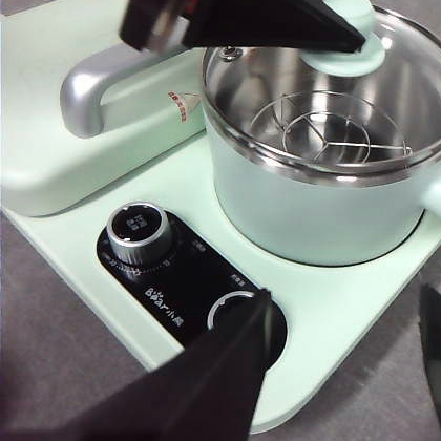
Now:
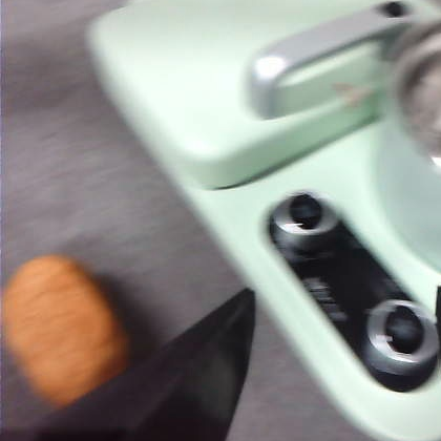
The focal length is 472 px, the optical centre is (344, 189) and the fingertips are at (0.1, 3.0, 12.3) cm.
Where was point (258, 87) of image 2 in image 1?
[72, 106]
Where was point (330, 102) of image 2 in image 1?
[160, 112]
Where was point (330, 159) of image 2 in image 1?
[169, 166]
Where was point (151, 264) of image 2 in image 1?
out of view
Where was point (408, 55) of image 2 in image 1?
[214, 63]
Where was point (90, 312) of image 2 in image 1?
out of view
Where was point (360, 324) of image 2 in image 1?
[199, 325]
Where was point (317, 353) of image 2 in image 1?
[154, 361]
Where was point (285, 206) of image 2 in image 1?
[117, 221]
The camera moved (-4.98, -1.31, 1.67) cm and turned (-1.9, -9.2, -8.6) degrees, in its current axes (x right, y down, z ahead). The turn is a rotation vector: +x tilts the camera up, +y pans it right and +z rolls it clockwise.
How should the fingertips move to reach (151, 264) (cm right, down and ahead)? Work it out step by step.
Match in image 1: out of view, so can't triangulate
Estimated depth ≈ 32.5 cm
Right of the camera = (x - centre x) · depth / focal length = (151 - 344) · 32.5 / 472 = -13.3 cm
Down from the camera = (y - centre y) · depth / focal length = (264 - 189) · 32.5 / 472 = 5.2 cm
Offset = (right, down, depth) - fingertips = (-13.3, 5.2, 32.5) - (0.1, 3.0, 12.3) = (-13.4, 2.2, 20.2) cm
Is that point where the fingertips would close? no
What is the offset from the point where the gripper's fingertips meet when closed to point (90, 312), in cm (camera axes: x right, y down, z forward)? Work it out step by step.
Match in image 1: out of view, so can't triangulate
Estimated depth ≈ 26.0 cm
Right of the camera ≈ -13.8 cm
Down from the camera ≈ 6.7 cm
Offset = (right, down, depth) - fingertips = (-13.8, 6.7, 26.0) - (0.1, 3.0, 12.3) = (-13.9, 3.7, 13.7) cm
Is that point where the fingertips would close? no
